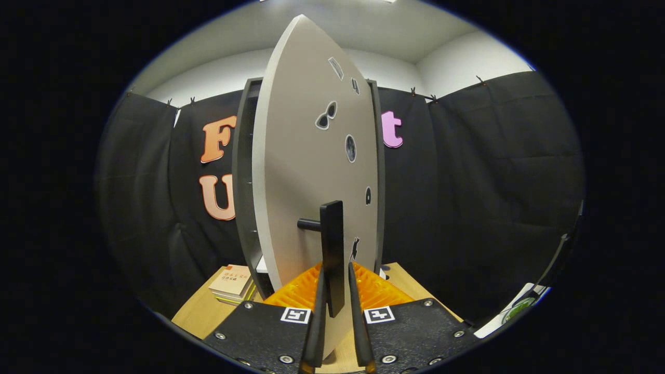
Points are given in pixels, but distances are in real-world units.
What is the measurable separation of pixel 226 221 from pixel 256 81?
32.31 inches

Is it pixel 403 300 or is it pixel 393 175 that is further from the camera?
pixel 393 175

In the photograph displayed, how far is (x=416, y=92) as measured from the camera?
97.2 cm

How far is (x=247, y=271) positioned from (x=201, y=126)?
1027 millimetres

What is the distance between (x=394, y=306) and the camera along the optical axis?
0.223 feet

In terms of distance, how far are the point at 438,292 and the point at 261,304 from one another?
4.661 ft

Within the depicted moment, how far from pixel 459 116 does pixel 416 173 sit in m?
0.554

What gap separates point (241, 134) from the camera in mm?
356

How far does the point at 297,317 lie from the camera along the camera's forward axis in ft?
0.204

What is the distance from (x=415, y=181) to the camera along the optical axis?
0.928 m

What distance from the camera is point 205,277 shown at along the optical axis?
0.766 m

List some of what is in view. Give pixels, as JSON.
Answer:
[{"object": "light wooden tabletop", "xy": [195, 311]}, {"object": "pale grey door", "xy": [306, 171]}]

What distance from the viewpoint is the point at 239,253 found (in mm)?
830

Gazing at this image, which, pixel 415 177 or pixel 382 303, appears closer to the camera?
pixel 382 303

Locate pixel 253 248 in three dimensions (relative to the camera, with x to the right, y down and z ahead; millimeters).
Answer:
(-227, 170, 404)

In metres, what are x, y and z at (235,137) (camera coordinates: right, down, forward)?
(-0.251, -0.159, 0.344)

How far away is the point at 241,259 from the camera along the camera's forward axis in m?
0.835

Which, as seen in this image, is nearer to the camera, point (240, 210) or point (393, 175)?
point (240, 210)
